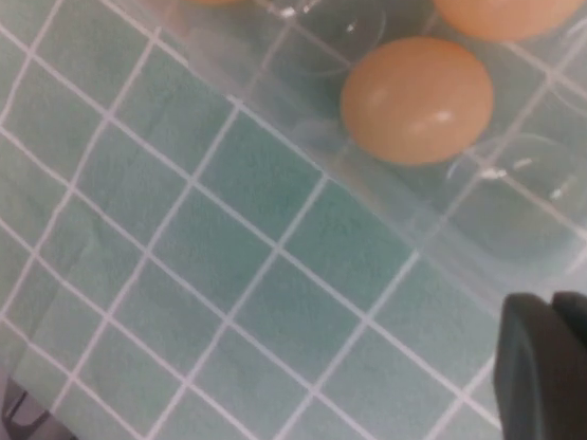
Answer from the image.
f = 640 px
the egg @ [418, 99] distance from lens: 21cm
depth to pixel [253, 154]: 27cm
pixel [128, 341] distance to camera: 30cm
